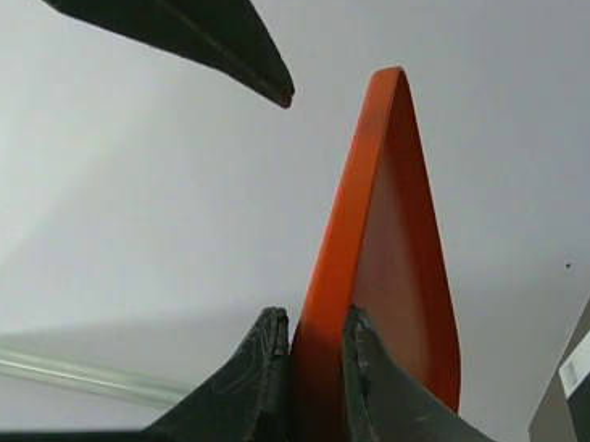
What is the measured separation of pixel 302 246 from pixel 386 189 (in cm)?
54.5

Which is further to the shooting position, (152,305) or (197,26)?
(152,305)

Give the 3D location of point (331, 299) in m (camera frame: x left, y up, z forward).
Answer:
(-0.008, -0.017, 0.137)

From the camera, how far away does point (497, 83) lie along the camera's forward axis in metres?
0.62

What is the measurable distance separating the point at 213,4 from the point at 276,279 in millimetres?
644

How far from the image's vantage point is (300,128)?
684 mm

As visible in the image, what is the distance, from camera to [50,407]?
0.93m

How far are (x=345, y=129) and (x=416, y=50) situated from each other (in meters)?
0.11

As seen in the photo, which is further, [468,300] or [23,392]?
[23,392]

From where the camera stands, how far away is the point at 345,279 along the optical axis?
142 mm

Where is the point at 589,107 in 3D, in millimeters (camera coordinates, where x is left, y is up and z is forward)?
(-288, 111, 610)

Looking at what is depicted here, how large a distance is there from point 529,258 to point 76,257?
0.58 m

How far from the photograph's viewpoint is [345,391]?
98 mm

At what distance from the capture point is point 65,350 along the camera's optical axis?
0.95 meters

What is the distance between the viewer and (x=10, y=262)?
871mm

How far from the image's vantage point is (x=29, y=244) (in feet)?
2.78

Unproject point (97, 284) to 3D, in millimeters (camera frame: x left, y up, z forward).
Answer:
(269, -88, 865)

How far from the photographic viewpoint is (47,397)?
944 mm

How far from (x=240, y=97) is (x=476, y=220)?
0.960 ft

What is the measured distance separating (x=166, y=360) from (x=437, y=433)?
0.89 metres

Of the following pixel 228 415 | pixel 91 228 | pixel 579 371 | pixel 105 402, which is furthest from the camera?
pixel 105 402

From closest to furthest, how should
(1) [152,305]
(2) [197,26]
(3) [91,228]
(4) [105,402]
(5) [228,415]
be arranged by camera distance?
1. (5) [228,415]
2. (2) [197,26]
3. (3) [91,228]
4. (1) [152,305]
5. (4) [105,402]

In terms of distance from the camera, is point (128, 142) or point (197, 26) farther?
point (128, 142)
